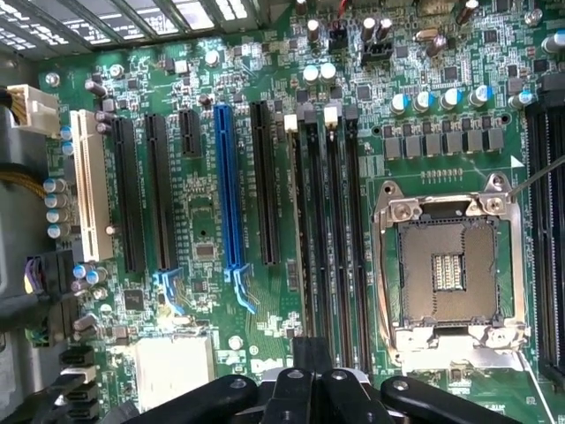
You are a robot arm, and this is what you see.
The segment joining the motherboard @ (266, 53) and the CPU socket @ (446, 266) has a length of 155 millimeters.
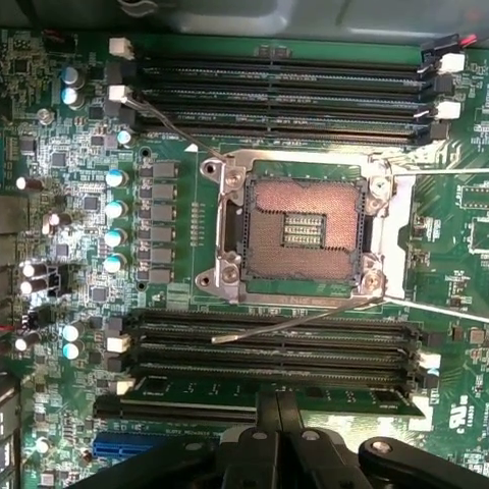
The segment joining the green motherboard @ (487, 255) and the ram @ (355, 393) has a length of 97 millimeters.
